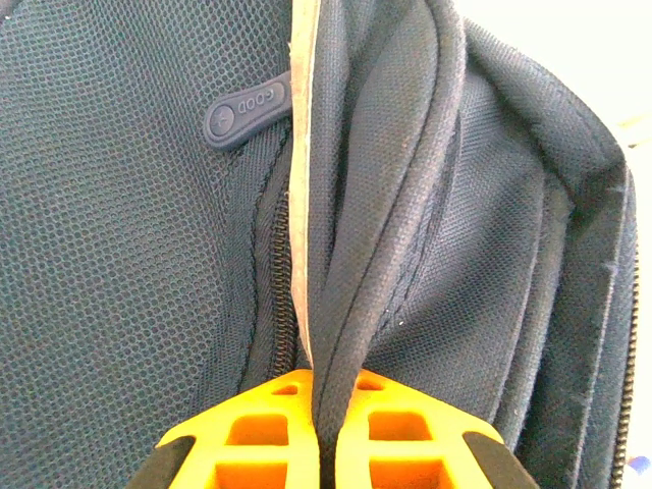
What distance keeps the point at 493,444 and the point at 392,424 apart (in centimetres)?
1.9

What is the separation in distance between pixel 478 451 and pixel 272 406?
35 mm

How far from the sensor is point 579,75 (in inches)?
21.79

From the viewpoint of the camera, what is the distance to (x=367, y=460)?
5.7 cm

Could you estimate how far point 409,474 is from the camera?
0.060m

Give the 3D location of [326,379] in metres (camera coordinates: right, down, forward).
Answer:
(0.001, 0.024, 0.069)

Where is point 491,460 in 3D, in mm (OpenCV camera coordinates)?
(24, 31, 56)

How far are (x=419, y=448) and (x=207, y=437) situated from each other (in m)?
0.033

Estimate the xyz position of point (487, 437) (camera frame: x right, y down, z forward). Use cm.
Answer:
(2.6, 3.1, 6.2)

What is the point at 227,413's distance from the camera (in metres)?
0.071

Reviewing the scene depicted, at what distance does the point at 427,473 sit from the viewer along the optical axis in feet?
0.197

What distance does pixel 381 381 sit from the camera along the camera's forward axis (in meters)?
0.081

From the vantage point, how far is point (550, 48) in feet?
1.634

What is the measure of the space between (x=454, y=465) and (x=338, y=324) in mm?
28

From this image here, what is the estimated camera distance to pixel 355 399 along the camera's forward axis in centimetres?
7.4

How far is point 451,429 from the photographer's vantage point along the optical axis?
0.064m
